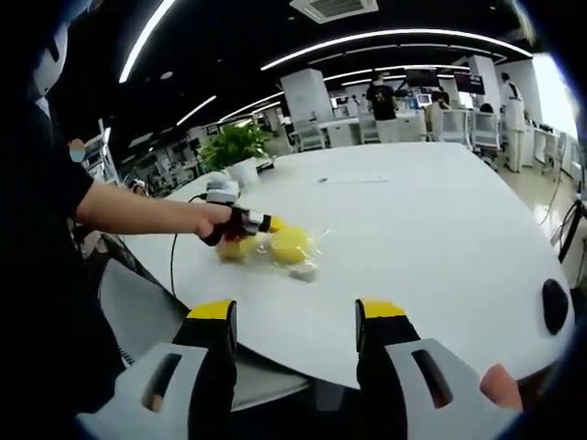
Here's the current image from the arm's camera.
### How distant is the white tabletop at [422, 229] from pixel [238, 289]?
38.2 cm.

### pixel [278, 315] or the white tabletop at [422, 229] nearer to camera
Pixel [278, 315].

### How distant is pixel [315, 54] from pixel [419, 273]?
556.5 cm.

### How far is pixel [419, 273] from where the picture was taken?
25.0 cm.

